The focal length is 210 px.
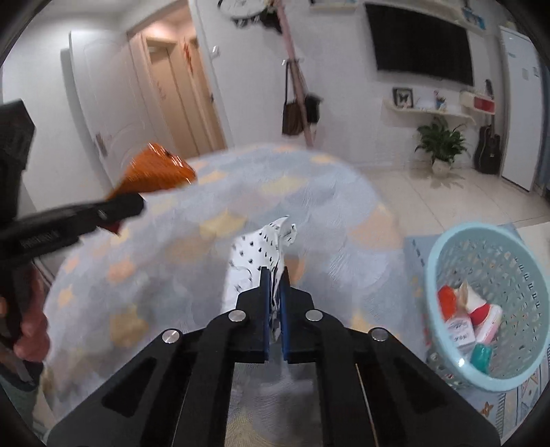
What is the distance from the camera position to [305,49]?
1.189 metres

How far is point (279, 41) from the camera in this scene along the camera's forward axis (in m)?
1.158

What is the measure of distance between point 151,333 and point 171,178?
13.0 centimetres

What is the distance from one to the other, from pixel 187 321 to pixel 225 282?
0.046 m

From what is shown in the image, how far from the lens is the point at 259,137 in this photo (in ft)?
5.595

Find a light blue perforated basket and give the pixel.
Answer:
[516, 275]

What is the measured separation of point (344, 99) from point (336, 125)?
23.7cm

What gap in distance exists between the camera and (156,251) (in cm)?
22.2

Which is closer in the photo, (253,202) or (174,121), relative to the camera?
(253,202)

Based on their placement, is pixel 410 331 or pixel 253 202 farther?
pixel 253 202

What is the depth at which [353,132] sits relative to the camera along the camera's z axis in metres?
1.555

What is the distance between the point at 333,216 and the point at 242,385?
0.163 metres

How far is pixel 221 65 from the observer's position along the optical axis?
132.7cm

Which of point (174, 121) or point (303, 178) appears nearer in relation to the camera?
point (303, 178)

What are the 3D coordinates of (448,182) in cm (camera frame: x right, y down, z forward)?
(151.8, -36.0, 136.4)

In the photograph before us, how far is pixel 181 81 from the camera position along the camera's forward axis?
248.3 cm

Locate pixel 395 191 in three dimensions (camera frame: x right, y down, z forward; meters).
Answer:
(0.932, -0.251, 1.436)

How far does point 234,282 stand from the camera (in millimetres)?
149
